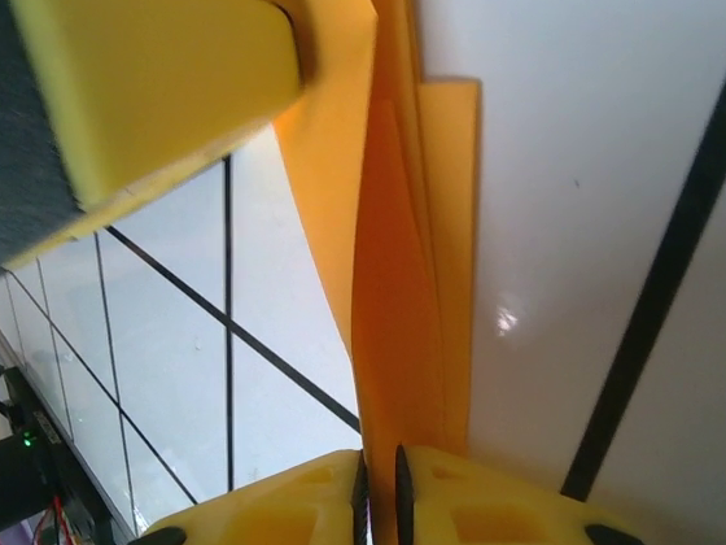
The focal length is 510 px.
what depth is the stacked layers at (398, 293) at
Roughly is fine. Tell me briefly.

Estimated at 90 mm.

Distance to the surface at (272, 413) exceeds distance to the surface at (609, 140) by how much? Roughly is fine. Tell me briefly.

79 mm farther.

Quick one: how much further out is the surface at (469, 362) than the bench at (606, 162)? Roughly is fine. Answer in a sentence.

That's about 23 mm.

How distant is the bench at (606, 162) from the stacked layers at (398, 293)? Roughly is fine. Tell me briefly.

roughly 39 mm

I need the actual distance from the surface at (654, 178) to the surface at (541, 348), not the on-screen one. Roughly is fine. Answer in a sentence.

The distance is about 30 mm.

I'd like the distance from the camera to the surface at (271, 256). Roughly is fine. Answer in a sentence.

I'd say 125 mm.

